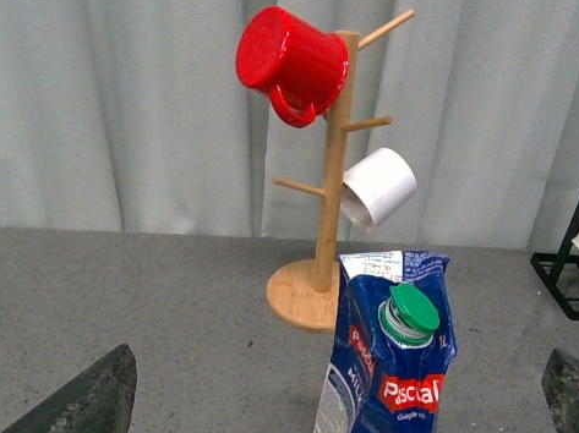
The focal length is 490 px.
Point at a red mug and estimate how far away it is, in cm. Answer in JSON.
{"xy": [289, 61], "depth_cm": 37.6}
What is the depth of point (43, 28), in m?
0.547
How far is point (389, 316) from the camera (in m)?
0.258
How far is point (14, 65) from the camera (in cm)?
56.8
